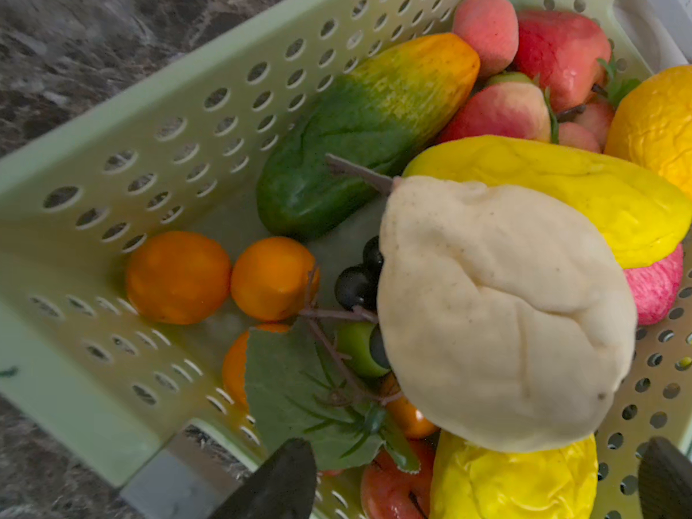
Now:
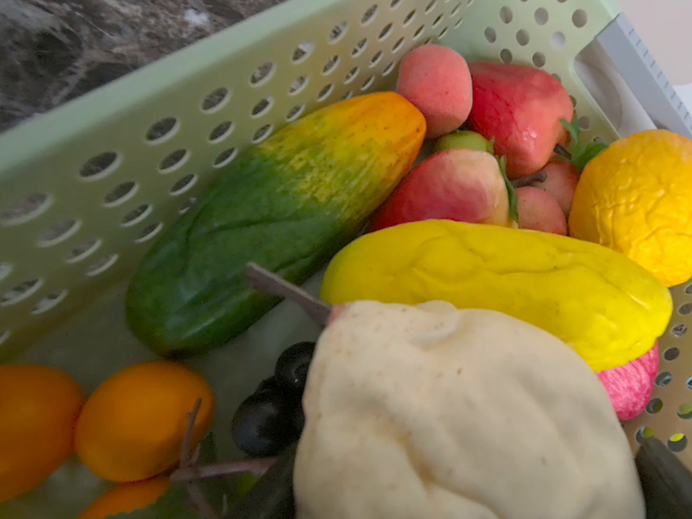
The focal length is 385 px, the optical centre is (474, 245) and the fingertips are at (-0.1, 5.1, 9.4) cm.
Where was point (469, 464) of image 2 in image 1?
[505, 270]
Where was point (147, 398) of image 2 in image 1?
[279, 258]
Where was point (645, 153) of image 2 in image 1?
[675, 84]
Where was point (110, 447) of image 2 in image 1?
[256, 290]
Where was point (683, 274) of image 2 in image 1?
out of view
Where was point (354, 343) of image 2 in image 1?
[415, 197]
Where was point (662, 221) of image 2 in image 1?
[688, 143]
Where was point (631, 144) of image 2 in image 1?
[663, 77]
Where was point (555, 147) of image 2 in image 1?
[593, 86]
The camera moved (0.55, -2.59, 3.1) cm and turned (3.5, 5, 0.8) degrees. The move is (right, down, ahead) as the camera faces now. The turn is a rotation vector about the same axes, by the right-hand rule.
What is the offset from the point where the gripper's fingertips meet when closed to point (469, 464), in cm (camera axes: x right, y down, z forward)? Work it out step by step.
In image 1: (505, 270)
Lens distortion: small
Corrected for the turn = (505, 270) rotated by (-3.5, -5, -0.8) degrees = (472, 293)
Disparity in y = 293 − 464 = -171 px
Pixels from centre = 293 − 245 = 48 px
Depth = (focal length × move down − pixels from centre × move ahead) ÷ disparity = (385 × (-2.59) − 48 × 3.1) ÷ (-171) = (-997.15 − 148.8) ÷ (-171) = -1145.95 ÷ (-171) = 6.7 cm
Right of the camera ≈ -0.1 cm
Down from the camera ≈ 3.6 cm
Offset = (right, down, depth) − fingertips = (-0.1, 3.6, 6.7) − (-0.1, 5.1, 9.4) = (0.0, -1.5, -2.7) cm
If I closed now, would that point be between the fingertips? no
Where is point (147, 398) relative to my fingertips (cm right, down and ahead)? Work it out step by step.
In image 1: (279, 258)
Lens distortion: small
Corrected for the turn = (279, 258) rotated by (-3.5, -5, -0.8) degrees = (234, 286)
Disparity in y = 286 − 398 = -112 px
Pixels from centre = 286 − 245 = 41 px
Depth = (focal length × move down − pixels from centre × move ahead) ÷ disparity = (385 × (-2.59) − 41 × 3.1) ÷ (-112) = (-997.15 − 127.1) ÷ (-112) = -1124.25 ÷ (-112) = 10.0 cm
Right of the camera ≈ -8.5 cm
Down from the camera ≈ 3.7 cm
Offset = (right, down, depth) − fingertips = (-8.5, 3.7, 10.0) − (-0.1, 5.1, 9.4) = (-8.4, -1.4, 0.6) cm
If I closed now, would that point be between the fingertips? no
